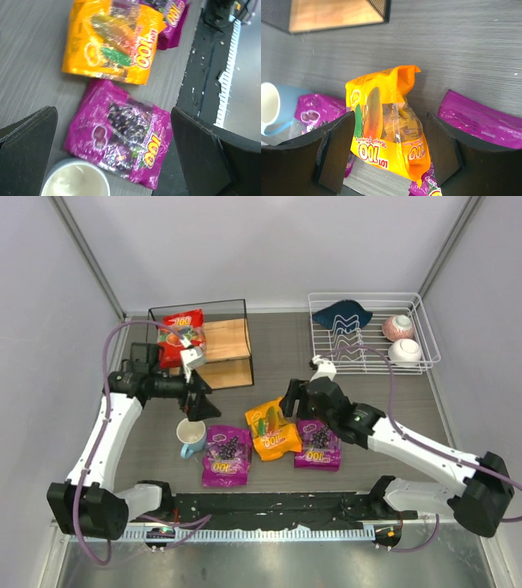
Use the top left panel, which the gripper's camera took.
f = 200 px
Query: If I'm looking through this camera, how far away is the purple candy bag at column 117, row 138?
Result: ~30.4 centimeters
